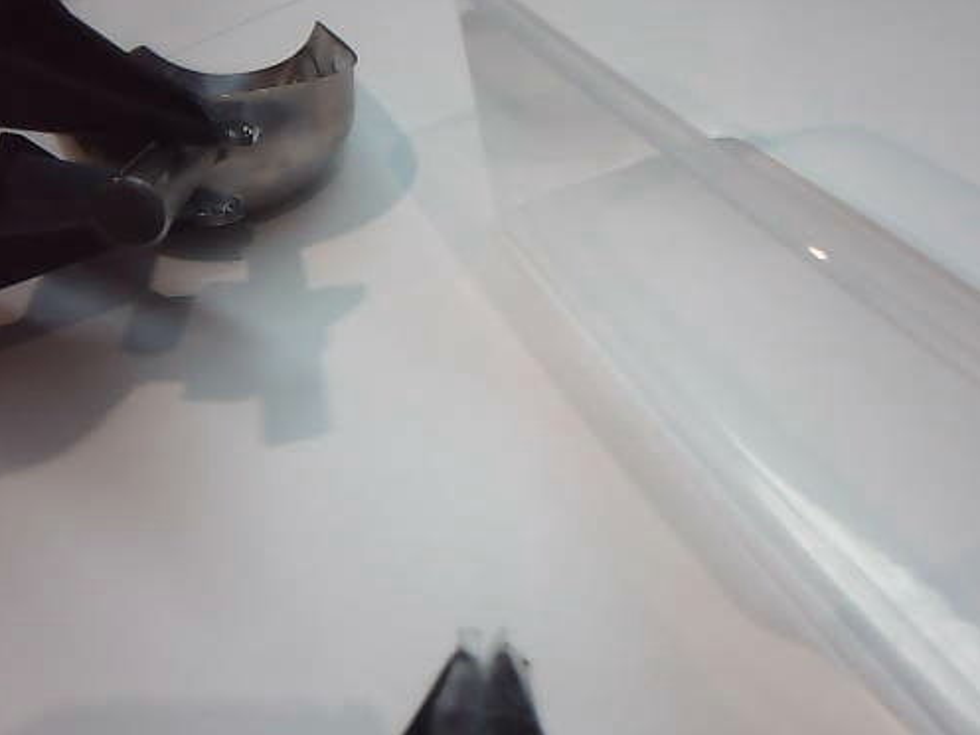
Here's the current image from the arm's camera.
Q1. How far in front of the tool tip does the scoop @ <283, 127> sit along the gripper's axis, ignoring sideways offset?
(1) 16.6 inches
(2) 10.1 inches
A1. 2

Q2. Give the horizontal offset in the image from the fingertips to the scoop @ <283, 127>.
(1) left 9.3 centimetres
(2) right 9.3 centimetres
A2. 1

